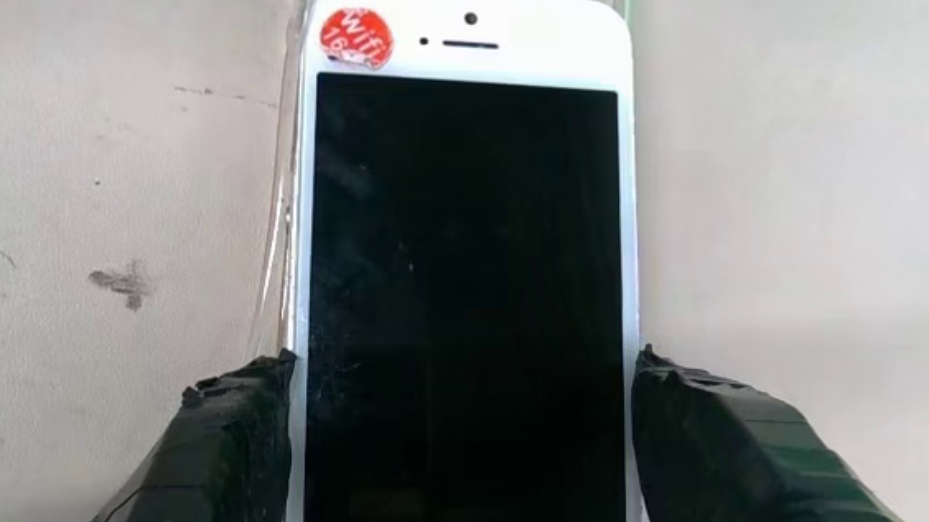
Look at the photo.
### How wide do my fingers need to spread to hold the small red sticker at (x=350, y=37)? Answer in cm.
Roughly 1.1 cm

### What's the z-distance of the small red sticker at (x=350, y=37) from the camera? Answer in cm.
Roughly 10.0 cm

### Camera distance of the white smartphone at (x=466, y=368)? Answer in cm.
Roughly 9.6 cm

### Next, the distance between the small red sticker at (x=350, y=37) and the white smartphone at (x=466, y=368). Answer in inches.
Roughly 2.1 in

